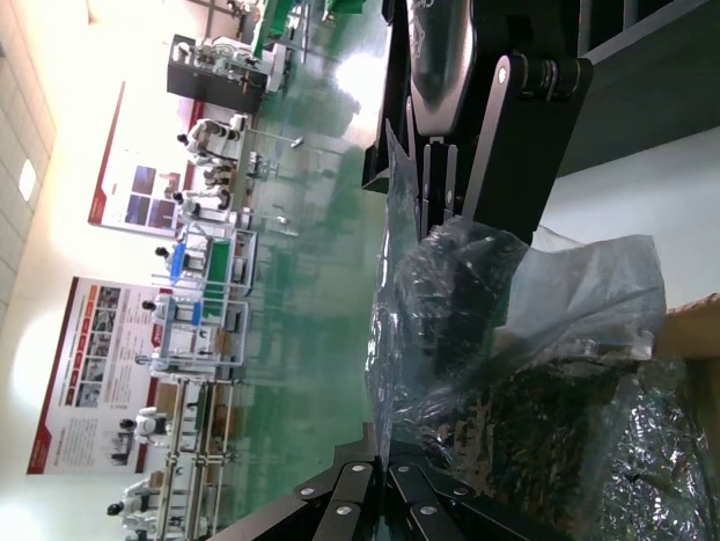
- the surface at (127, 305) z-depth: 711 centimetres
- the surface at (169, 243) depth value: 754 centimetres
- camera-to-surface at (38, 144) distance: 662 centimetres
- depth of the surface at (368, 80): 370 centimetres
